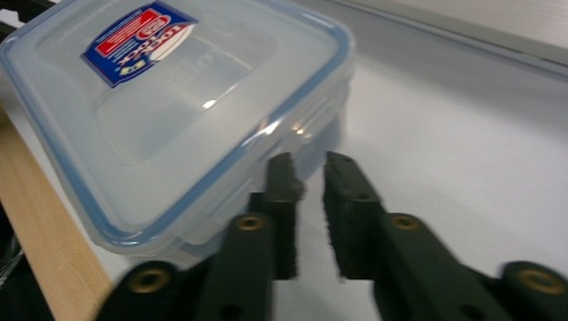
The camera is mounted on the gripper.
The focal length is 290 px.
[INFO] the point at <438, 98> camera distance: 17.5 centimeters.
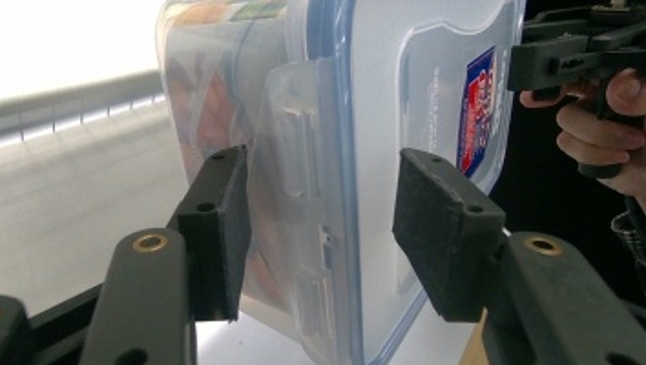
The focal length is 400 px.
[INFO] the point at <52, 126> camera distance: 33.4 centimeters.
